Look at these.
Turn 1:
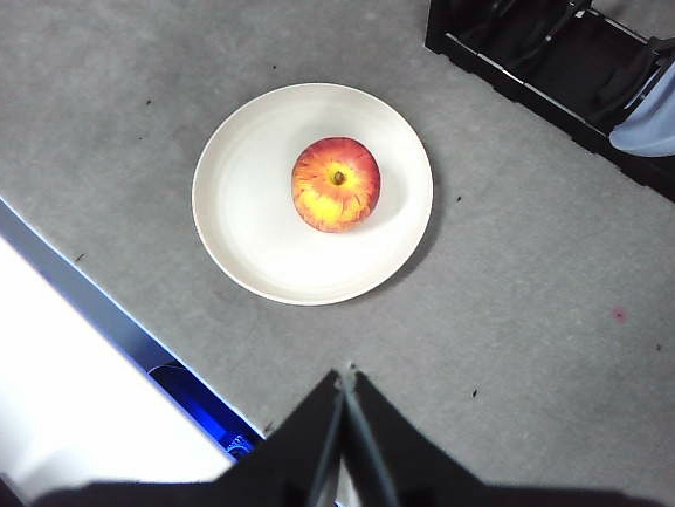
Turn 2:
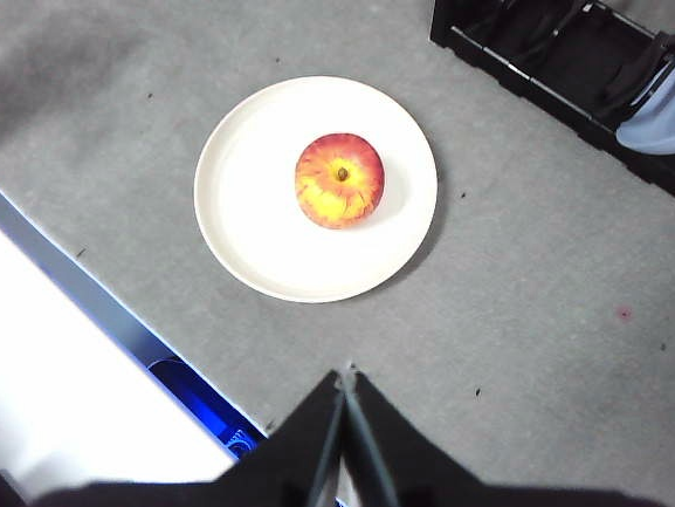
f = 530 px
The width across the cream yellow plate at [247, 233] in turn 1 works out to 0.203 m.
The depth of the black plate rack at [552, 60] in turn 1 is 0.481 m.
